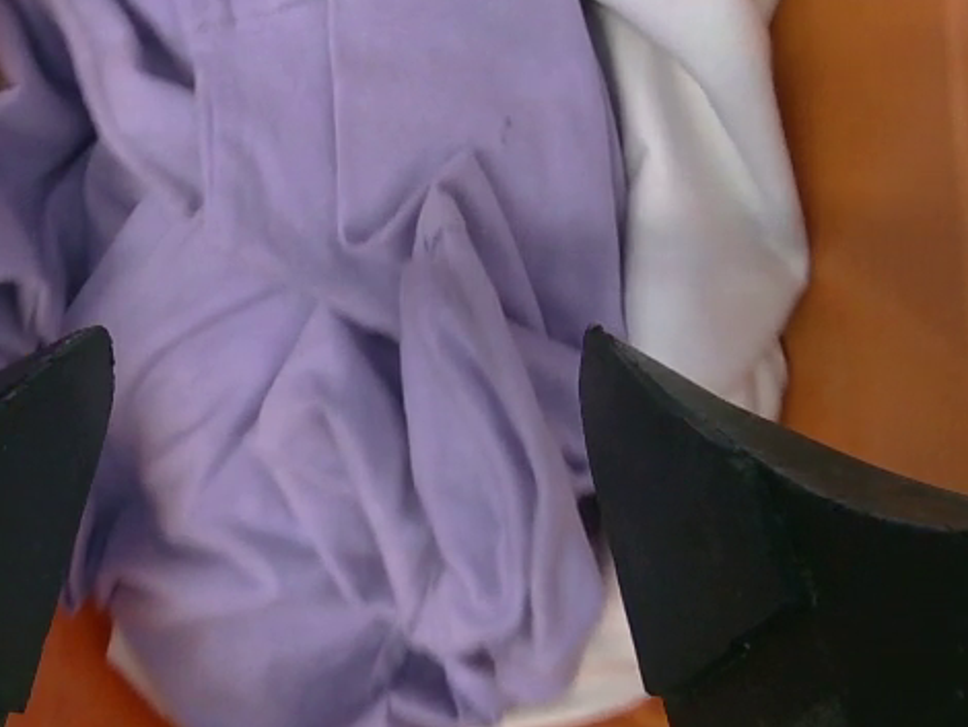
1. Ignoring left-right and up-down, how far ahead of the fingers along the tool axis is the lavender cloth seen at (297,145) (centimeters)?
8.3 centimeters
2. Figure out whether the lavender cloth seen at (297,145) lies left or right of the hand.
left
